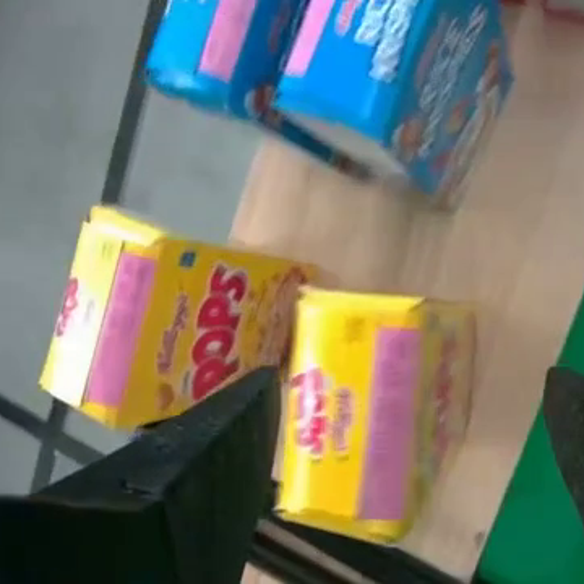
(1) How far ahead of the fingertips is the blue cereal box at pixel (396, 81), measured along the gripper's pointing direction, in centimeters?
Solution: 6.8 centimeters
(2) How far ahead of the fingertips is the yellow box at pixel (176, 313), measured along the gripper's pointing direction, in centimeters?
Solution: 8.6 centimeters
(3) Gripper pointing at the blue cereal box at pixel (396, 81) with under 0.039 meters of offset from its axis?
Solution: No
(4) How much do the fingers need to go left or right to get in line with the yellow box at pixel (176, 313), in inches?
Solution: Left: 3.2 inches
